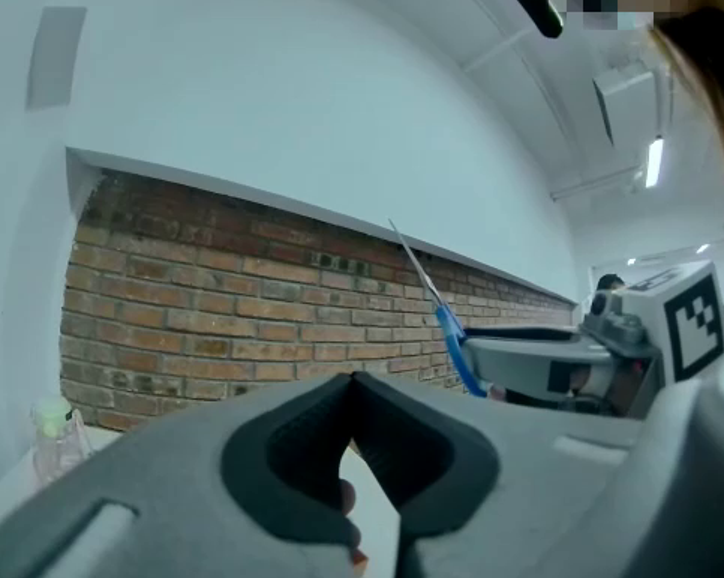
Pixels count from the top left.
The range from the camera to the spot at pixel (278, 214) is 64.2 centimetres.
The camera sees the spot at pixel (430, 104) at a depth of 94.9 centimetres.
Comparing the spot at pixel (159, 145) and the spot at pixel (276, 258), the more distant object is the spot at pixel (276, 258).
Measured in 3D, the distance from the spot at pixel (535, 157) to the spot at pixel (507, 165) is 165.4 centimetres.
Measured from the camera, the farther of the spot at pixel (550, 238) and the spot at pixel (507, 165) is the spot at pixel (550, 238).
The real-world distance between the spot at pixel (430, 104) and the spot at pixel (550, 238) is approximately 230.6 centimetres.
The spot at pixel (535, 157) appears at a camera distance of 238.7 centimetres.
